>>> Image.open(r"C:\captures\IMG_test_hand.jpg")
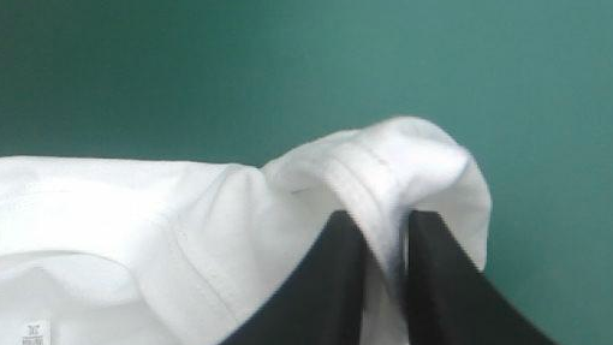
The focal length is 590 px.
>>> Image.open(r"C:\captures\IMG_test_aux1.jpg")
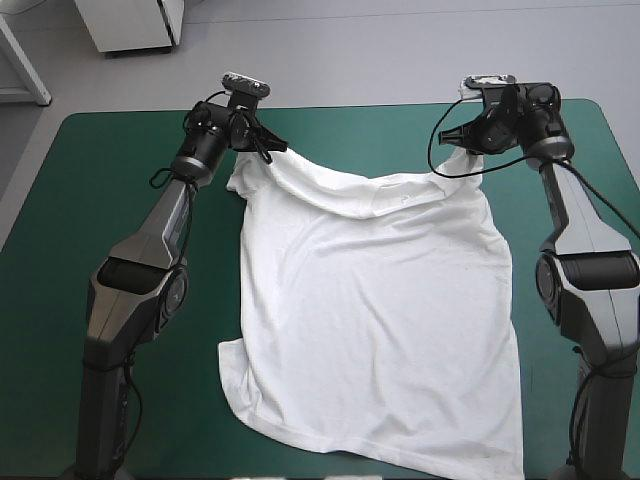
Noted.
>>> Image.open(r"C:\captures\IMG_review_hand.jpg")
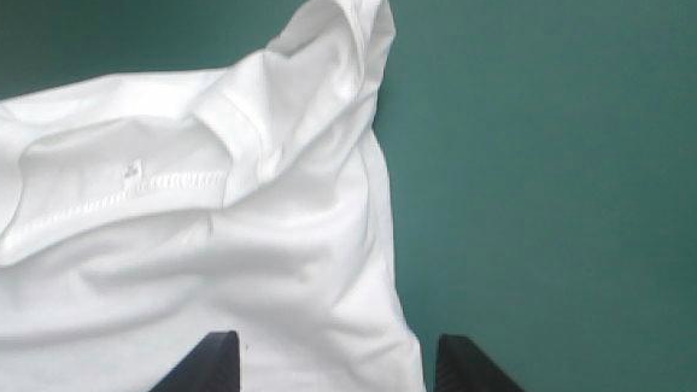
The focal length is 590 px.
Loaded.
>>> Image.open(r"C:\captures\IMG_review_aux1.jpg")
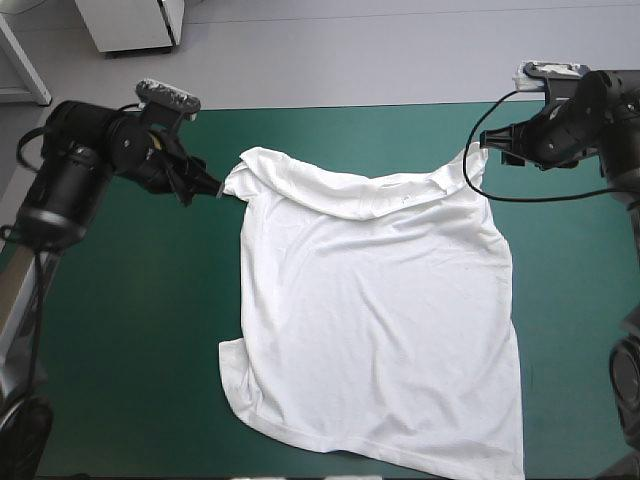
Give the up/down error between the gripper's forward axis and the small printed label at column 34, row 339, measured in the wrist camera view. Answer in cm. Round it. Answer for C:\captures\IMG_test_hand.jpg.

Down: 7 cm.

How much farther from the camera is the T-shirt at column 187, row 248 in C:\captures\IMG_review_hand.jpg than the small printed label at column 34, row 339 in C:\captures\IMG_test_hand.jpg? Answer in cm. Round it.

14 cm.

